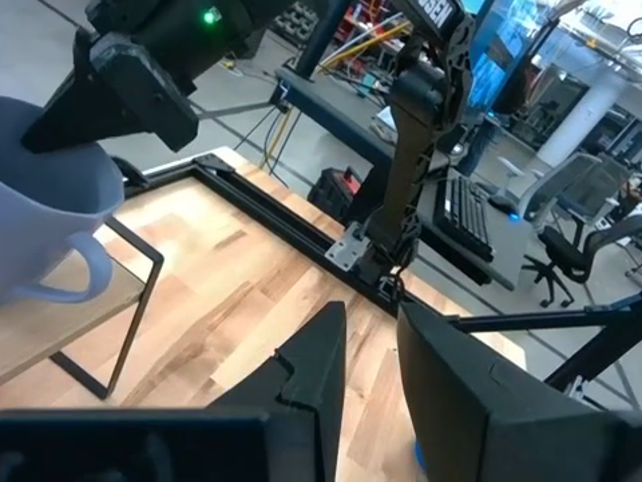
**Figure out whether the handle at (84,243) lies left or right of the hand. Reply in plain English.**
The handle at (84,243) is positioned to the gripper's left.

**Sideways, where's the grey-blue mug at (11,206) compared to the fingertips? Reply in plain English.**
Measured left/right from the fingertips, the grey-blue mug at (11,206) sits 6.6 inches to the left.

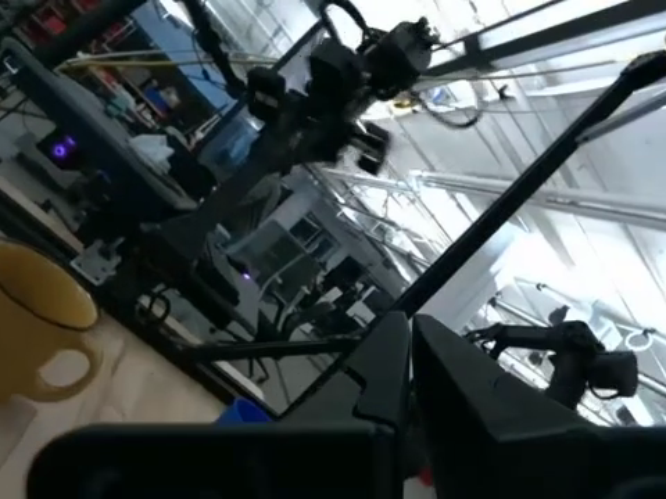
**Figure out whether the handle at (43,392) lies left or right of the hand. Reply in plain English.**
The handle at (43,392) is positioned to the gripper's left.

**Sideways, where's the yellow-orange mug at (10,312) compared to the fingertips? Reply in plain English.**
Measured left/right from the fingertips, the yellow-orange mug at (10,312) sits 10.2 inches to the left.

